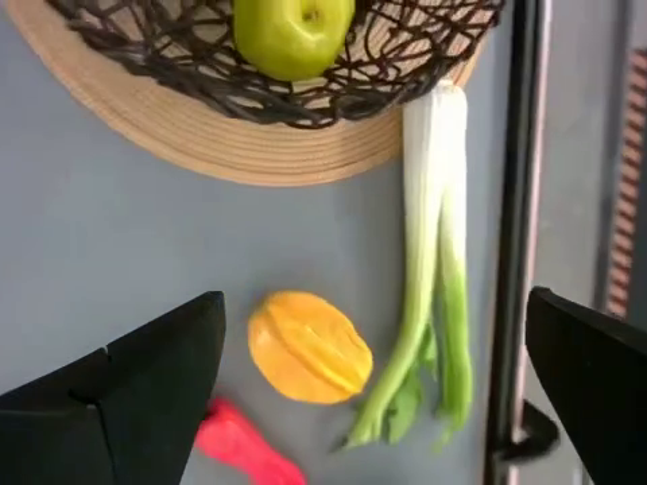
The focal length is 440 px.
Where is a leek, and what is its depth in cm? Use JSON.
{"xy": [433, 256], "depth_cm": 35.8}
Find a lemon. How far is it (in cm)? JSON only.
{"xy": [307, 349], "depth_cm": 31.1}
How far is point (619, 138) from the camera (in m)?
1.500
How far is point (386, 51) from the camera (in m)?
0.319
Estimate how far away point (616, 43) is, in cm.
144.8
